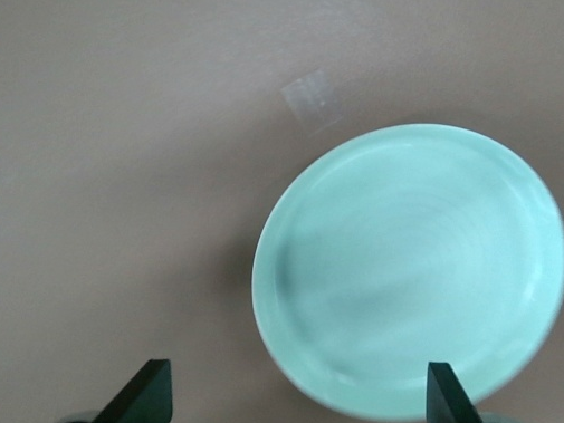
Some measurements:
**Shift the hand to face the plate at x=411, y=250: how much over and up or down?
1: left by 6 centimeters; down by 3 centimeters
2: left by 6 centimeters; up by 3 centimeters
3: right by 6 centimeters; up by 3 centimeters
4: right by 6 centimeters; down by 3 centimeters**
3: right by 6 centimeters; up by 3 centimeters

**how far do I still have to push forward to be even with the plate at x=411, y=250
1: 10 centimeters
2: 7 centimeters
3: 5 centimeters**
1: 10 centimeters

